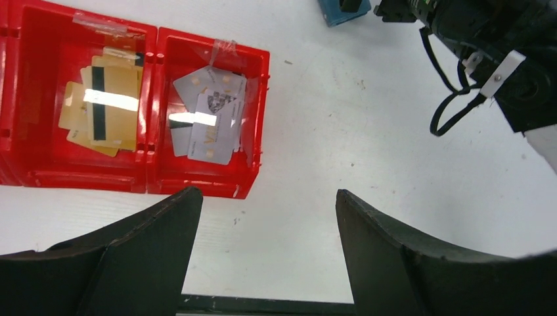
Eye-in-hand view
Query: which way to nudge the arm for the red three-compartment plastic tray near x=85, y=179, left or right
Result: left
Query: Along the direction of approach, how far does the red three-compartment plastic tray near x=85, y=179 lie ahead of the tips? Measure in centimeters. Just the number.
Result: 9.4
